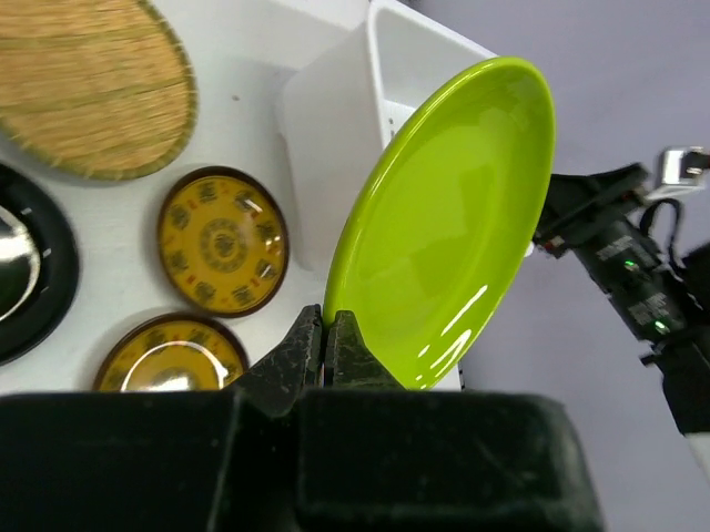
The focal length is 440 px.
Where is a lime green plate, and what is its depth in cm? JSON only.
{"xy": [437, 233], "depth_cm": 19.0}
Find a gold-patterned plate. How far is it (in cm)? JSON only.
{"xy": [223, 235], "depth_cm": 44.2}
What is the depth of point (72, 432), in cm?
3.3
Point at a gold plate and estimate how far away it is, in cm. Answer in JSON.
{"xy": [156, 359], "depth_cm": 38.3}
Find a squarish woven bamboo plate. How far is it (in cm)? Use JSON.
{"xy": [100, 93], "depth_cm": 35.7}
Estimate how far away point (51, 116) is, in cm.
32.7
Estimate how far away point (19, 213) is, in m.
0.311
